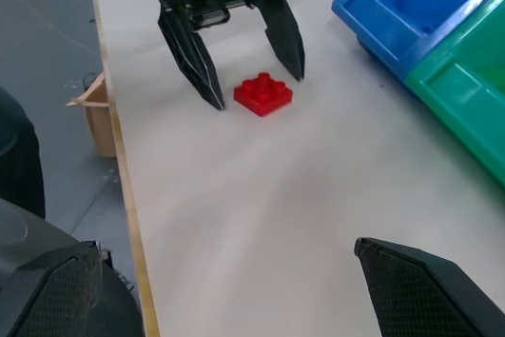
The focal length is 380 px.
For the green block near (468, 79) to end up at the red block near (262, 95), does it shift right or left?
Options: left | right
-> left
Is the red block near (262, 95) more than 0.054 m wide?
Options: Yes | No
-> No
